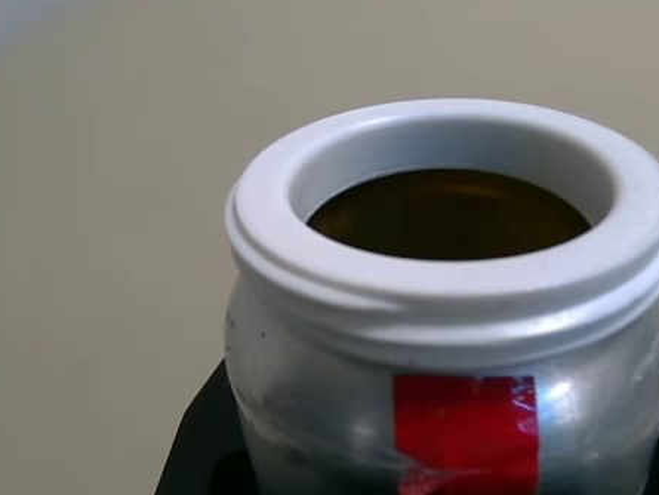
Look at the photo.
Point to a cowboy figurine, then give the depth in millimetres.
No cowboy figurine in this image.
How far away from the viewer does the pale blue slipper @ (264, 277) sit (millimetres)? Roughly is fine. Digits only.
Not visible.
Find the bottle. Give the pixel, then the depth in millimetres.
(452, 313), 60 millimeters
